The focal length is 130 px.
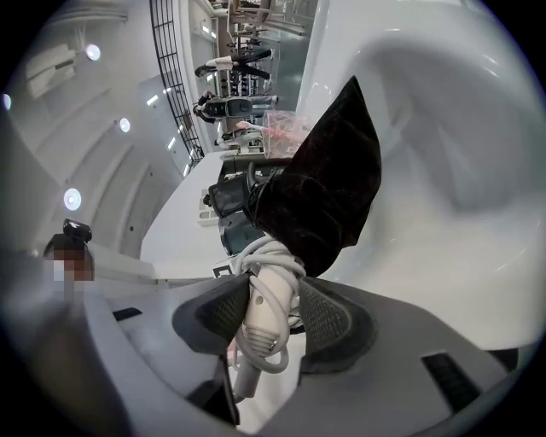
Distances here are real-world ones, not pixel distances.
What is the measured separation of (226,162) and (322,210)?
9.16 inches

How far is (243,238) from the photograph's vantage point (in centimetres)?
166.6

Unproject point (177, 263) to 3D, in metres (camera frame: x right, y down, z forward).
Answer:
(-1.597, 0.802, 1.740)

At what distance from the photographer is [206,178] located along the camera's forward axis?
3.586 meters

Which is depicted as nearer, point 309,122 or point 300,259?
point 300,259

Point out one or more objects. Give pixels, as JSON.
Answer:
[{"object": "white cord", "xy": [257, 257]}]

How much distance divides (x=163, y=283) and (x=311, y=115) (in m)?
3.147

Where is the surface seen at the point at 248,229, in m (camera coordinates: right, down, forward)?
(-0.335, 0.191, 1.626)

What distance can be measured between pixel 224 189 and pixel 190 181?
3.271 metres

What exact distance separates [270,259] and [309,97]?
10.53 inches

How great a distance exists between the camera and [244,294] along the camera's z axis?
8.3cm

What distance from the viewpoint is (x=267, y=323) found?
7.6cm

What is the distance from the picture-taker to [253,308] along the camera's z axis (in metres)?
0.083

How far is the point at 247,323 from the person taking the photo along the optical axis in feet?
0.256

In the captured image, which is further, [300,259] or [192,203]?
[192,203]

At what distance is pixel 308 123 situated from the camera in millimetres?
183

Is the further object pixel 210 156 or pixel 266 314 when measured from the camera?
pixel 210 156

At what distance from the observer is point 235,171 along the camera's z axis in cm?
27.0
